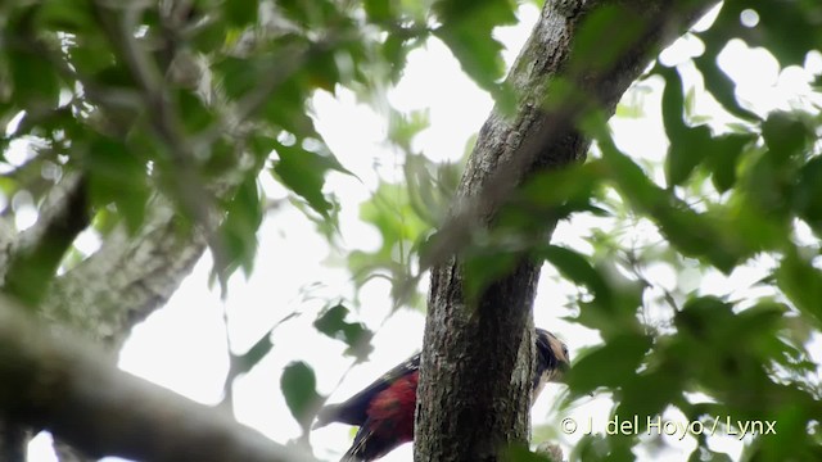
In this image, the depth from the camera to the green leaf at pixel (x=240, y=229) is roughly 120.1 centimeters.
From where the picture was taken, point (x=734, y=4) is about 112.0 centimeters away.
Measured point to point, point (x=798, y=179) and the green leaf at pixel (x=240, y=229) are 43.4 centimeters apart.
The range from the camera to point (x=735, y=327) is 112.7 centimeters.
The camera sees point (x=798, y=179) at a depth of 117.3 centimeters.
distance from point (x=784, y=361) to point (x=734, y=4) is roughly 28.6 centimeters
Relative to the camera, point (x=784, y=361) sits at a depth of 120.0 centimeters.
